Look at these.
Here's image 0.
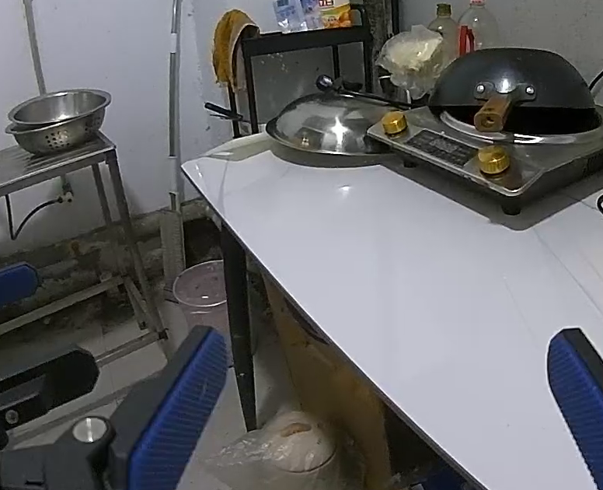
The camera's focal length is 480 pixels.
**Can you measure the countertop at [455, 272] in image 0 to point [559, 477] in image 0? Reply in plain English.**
As the crow flies, the countertop at [455, 272] in image 0 to point [559, 477] in image 0 is 27.3 cm.

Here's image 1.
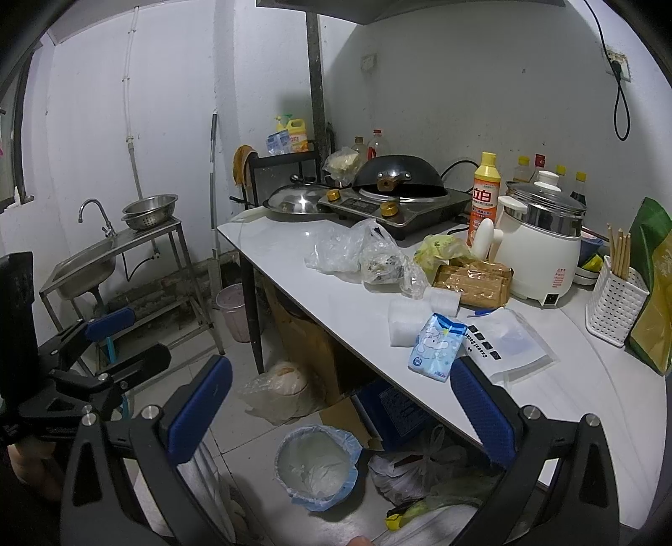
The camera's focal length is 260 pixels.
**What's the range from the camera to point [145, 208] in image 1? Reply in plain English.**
The depth at point [145, 208] in image 1 is 96.1 cm.

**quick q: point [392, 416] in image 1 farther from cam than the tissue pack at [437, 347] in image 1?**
Yes.

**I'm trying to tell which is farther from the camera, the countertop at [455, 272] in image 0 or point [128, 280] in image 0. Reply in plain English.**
Measured from the camera, the farther of the countertop at [455, 272] in image 0 and point [128, 280] in image 0 is point [128, 280] in image 0.

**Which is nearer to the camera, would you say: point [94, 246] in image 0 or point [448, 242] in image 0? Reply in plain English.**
Checking point [94, 246] in image 0 against point [448, 242] in image 0, the one with less depth is point [448, 242] in image 0.

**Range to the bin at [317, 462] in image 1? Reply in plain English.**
The distance from the camera to the bin at [317, 462] in image 1 comes out to 67.4 cm.

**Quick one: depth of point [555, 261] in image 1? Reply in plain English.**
From the look of it, point [555, 261] in image 1 is 30.4 cm from the camera.

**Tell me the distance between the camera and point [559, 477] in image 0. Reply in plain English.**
Looking through the camera, point [559, 477] in image 0 is about 26.9 cm away.

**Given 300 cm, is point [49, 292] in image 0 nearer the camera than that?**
Yes.

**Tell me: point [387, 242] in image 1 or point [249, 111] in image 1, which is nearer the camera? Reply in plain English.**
Of the two, point [387, 242] in image 1 and point [249, 111] in image 1, the one nearest the camera is point [387, 242] in image 1.

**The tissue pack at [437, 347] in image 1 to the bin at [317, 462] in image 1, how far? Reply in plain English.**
The straight-line distance between the tissue pack at [437, 347] in image 1 and the bin at [317, 462] in image 1 is 66.8 cm.

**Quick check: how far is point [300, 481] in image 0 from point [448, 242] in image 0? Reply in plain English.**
From point [300, 481] in image 0 to point [448, 242] in image 0 it is 63.3 cm.

